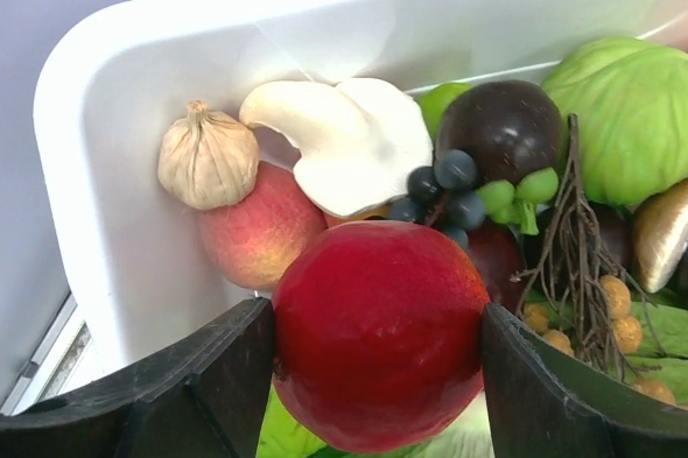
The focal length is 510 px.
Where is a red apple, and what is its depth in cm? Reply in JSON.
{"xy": [380, 296], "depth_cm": 13.1}
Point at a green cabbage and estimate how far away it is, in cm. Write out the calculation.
Pixel: (641, 94)
Opposite edges: (610, 37), (671, 185)
Apparent size = √((671 - 610)² + (185 - 37)²) = 160 px
True size ≈ 8.6 cm
Distance = focal length · true size / apparent size = 510 · 8.6 / 160 = 27.4 cm
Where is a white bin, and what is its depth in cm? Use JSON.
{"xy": [418, 28], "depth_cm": 23.4}
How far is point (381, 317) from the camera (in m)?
0.129
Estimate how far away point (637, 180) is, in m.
0.264
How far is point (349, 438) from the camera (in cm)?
13.9
